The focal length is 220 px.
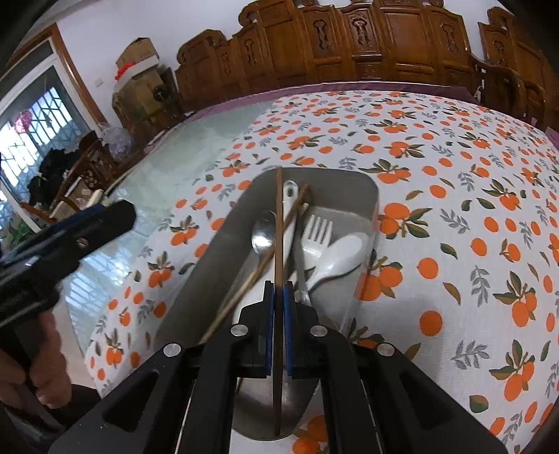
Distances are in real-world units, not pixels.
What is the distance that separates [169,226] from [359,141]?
0.33 metres

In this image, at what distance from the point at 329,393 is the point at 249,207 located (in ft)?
0.60

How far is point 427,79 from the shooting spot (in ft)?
2.14

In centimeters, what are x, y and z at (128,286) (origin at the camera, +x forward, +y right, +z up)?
(26.0, -22.4, -7.5)

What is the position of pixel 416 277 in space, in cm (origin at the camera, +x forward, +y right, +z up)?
(15.2, 11.7, -3.5)

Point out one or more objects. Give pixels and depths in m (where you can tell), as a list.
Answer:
- brown chopstick (280,238)
- white fork (314,231): 0.192 m
- white spoon (342,253): 0.173 m
- metal tray (353,185): 0.181 m

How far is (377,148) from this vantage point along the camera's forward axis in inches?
10.63

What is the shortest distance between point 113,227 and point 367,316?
182mm

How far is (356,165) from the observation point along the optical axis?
0.26 meters

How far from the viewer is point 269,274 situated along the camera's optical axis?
19.1 cm

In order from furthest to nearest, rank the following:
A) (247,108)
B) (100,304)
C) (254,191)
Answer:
(247,108) > (100,304) > (254,191)

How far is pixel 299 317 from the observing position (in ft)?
0.30

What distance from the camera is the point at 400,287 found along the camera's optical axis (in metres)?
0.15

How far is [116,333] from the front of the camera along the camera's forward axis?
0.21 meters

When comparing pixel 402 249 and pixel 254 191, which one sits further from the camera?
pixel 254 191

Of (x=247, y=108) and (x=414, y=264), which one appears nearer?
(x=414, y=264)

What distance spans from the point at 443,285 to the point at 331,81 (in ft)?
3.93

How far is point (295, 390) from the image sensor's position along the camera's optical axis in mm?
130
